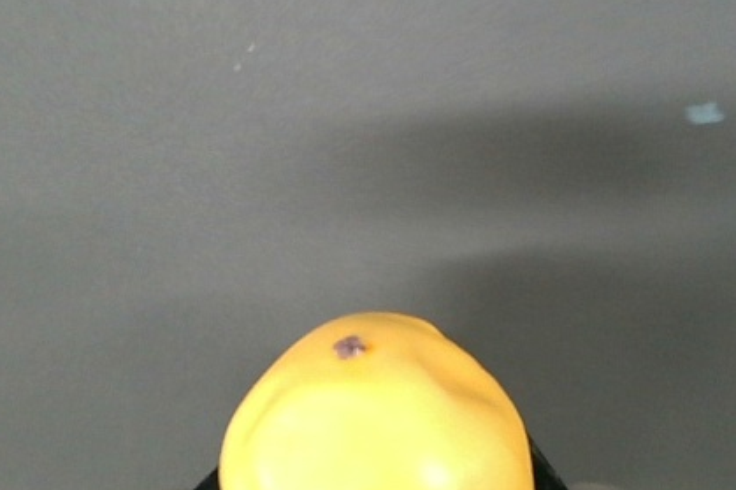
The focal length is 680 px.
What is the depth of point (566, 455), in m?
0.218
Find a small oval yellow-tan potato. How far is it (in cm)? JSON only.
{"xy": [376, 476], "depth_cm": 10.7}
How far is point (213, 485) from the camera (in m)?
0.128
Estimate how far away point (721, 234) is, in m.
0.201
